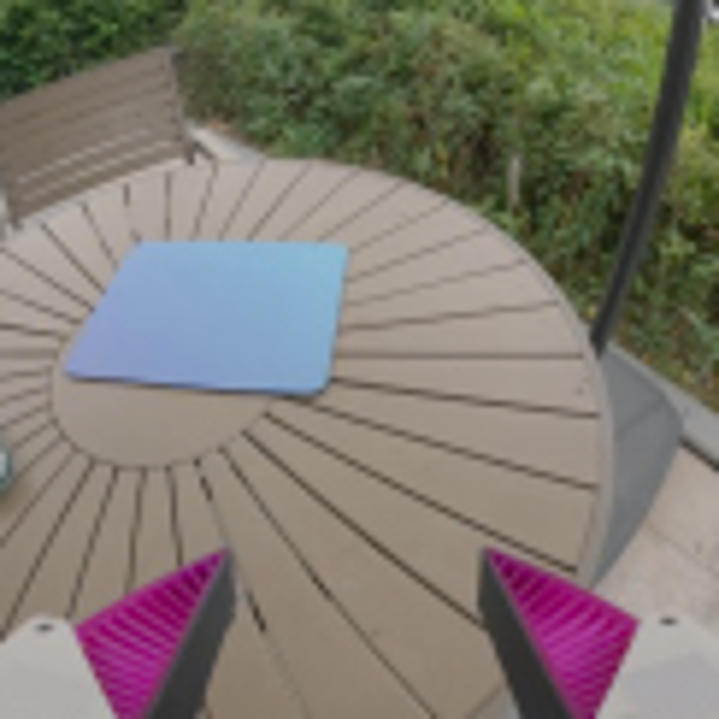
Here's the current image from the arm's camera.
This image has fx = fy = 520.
Which has the larger distance to the camera, the wooden slatted bench near 91,120 or the tall green hedge near 586,91?
A: the wooden slatted bench
B: the tall green hedge
Answer:
B
Is the gap between the camera and point 14,621 smaller than 50 centimeters?
A: No
B: Yes
Answer:
B
What is the depth value of point 680,179?
A: 124.7 centimeters
B: 212.8 centimeters
C: 73.0 centimeters
D: 363.2 centimeters
Answer:
A
What distance separates point 303,515 from the camera?
A: 35.9 centimeters
B: 24.1 centimeters
Answer:
A
30 centimeters — is point 415,297 closer than that to the camera?
A: No
B: Yes
Answer:
A
How far does point 203,503 lie from the point of view of this shot?
A: 55.8 centimeters
B: 36.3 centimeters
Answer:
B
Depth reading at point 539,291?
A: 53.0 centimeters
B: 81.2 centimeters
Answer:
A
Check: point 651,509 nearer than 200 centimeters to camera?
A: No
B: Yes
Answer:
B
